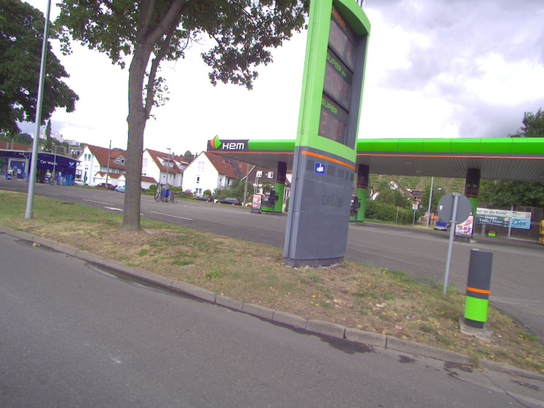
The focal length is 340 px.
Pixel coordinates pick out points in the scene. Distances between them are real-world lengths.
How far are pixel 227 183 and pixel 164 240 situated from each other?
63.6 meters

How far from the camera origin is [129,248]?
7.52 m

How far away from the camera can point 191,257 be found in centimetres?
694

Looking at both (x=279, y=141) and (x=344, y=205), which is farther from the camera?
(x=279, y=141)

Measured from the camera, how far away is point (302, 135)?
21.4 ft

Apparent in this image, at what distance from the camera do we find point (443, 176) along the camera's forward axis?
2683 centimetres

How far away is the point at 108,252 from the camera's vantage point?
284 inches

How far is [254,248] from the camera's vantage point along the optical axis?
8317 millimetres

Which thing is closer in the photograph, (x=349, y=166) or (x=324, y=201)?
(x=324, y=201)

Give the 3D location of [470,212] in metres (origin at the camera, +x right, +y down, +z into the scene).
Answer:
(3.71, 0.15, 6.18)

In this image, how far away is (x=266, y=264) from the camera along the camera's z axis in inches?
257

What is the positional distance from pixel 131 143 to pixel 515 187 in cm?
3784

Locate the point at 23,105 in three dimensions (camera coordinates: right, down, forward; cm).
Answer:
(-1445, -552, 2007)

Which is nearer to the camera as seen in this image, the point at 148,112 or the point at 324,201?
the point at 324,201

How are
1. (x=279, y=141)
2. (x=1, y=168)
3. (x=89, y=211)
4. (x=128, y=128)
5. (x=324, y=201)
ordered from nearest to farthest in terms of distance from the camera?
(x=324, y=201) → (x=128, y=128) → (x=89, y=211) → (x=279, y=141) → (x=1, y=168)

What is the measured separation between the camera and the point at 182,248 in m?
7.58

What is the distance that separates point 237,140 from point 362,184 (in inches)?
407

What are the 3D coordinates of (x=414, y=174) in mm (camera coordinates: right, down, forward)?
(11867, -2340, 27726)

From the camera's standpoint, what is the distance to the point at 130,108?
28.5ft

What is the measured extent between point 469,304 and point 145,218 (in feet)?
40.0

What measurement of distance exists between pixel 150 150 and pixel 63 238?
7678cm

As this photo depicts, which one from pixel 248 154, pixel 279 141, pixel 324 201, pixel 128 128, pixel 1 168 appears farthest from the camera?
pixel 1 168

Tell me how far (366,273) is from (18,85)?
19.7 metres
